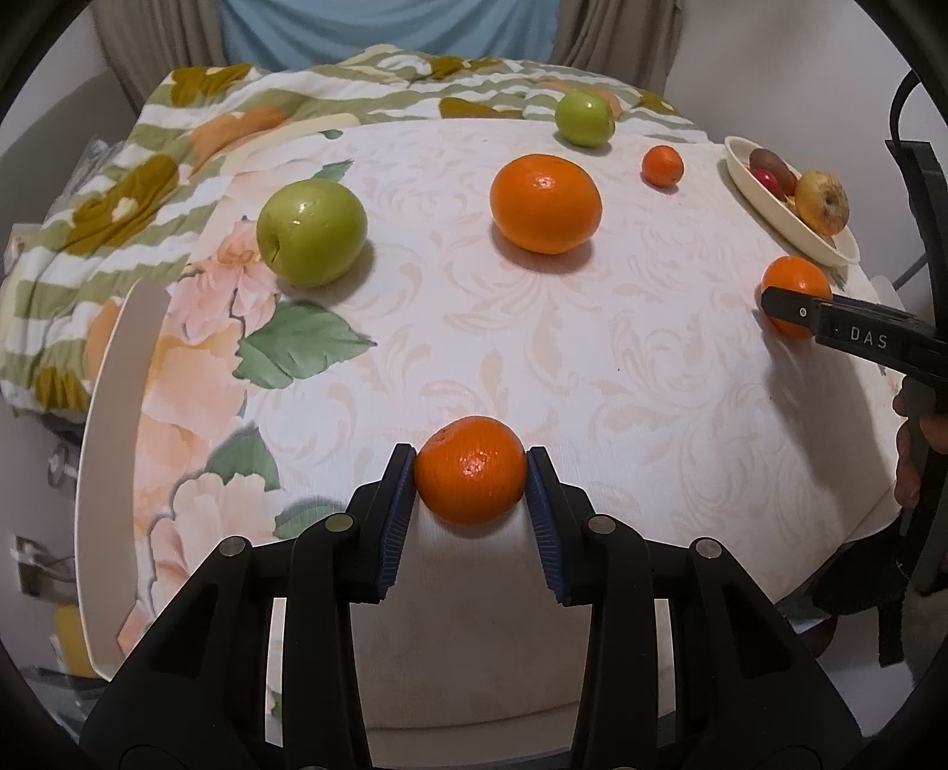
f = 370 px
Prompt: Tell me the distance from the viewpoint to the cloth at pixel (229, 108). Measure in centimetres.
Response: 54.5

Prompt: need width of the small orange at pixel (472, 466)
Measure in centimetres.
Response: 3.5

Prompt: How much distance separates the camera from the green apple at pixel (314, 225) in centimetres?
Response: 14.0

